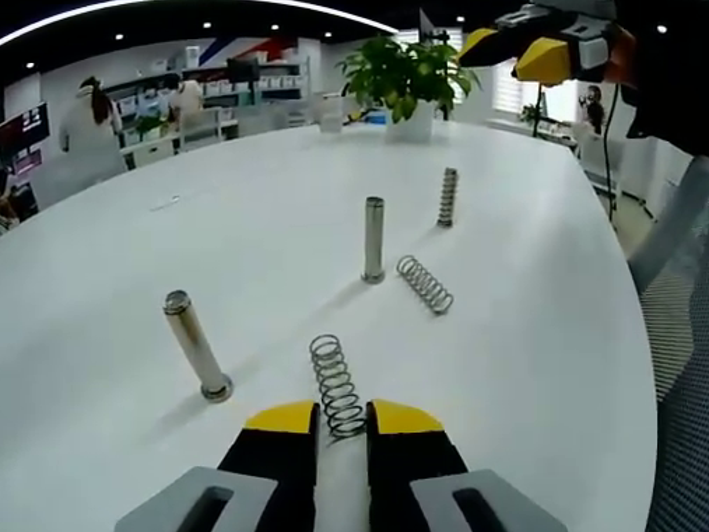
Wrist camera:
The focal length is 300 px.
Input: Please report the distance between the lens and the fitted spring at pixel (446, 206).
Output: I'd estimate 28 centimetres.
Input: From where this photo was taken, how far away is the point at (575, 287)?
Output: That's 19 centimetres.
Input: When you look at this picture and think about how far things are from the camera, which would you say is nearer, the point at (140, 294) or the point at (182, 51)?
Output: The point at (140, 294) is closer.
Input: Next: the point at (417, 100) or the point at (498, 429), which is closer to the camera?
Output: The closer one is the point at (498, 429).
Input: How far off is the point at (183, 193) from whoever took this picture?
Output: I'd say 42 centimetres.
